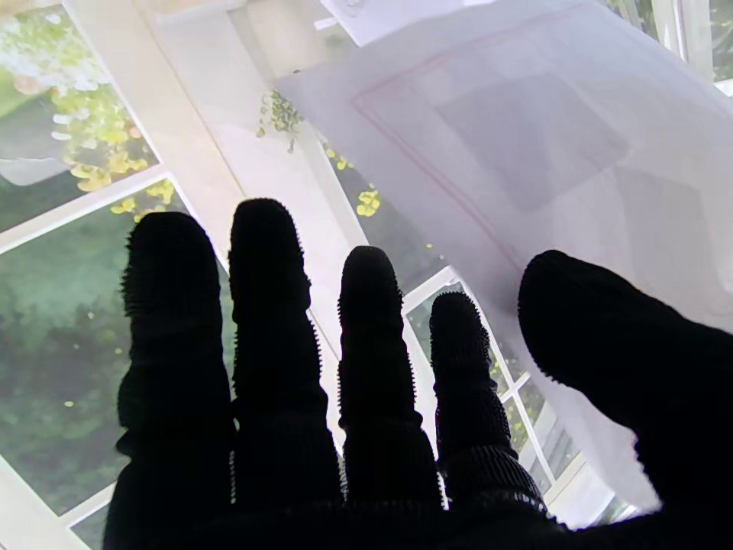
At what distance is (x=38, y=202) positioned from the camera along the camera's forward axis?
305mm

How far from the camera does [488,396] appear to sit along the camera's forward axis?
0.386 ft

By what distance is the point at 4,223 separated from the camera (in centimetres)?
29.8

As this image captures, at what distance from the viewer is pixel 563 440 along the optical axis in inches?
22.23

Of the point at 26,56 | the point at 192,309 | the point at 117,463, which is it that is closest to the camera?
the point at 192,309

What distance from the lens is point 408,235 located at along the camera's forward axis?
44.5cm

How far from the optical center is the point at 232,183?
1.204ft

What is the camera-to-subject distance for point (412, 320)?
0.46 meters

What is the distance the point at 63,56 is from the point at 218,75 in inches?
4.43

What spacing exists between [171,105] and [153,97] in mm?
15

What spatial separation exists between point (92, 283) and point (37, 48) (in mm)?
178

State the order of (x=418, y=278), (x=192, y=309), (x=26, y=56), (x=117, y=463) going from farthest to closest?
(x=418, y=278) → (x=117, y=463) → (x=26, y=56) → (x=192, y=309)

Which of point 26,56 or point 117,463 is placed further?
point 117,463

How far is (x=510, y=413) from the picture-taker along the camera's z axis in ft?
1.71

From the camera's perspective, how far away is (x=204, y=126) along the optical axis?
35.3 centimetres

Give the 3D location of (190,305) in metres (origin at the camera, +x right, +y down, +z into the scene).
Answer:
(-0.037, 0.006, 0.086)

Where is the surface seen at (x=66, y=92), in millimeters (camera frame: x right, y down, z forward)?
(-228, -139, 309)

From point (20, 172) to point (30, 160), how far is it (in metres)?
0.01

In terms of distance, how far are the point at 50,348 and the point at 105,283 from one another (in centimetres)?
6.3

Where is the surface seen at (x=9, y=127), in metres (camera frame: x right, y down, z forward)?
(-0.260, -0.108, 0.295)

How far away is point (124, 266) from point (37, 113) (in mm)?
127

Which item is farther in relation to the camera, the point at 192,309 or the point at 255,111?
the point at 255,111

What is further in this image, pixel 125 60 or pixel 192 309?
pixel 125 60
